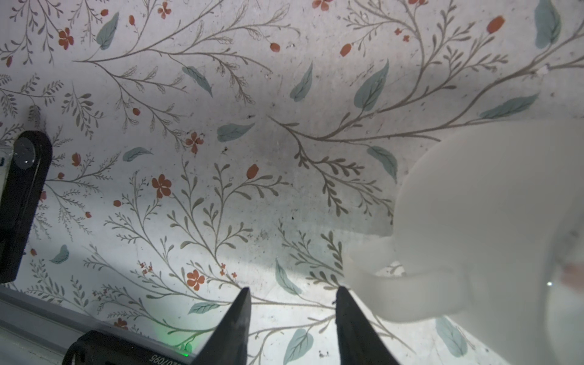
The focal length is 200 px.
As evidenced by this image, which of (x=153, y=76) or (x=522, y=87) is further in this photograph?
(x=153, y=76)

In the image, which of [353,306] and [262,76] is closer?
[353,306]

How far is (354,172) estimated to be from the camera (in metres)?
0.138

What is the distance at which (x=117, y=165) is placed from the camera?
7.19 inches

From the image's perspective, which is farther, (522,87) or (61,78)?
(61,78)

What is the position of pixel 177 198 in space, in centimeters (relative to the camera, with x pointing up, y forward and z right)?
(-1.2, 17.0, -9.5)

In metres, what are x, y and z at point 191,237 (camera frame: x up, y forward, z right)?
(-0.042, 0.168, -0.083)

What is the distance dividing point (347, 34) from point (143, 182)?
19.3cm

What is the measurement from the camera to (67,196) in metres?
0.198

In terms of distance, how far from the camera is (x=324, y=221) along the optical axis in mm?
144

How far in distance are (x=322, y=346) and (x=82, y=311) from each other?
231 mm

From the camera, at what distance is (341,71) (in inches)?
5.41

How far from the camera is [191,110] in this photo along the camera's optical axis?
6.46 inches

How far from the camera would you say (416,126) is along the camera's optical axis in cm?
12.9

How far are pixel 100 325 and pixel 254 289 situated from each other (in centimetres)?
16.4

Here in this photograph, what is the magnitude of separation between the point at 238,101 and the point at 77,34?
174mm

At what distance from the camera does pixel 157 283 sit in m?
0.177
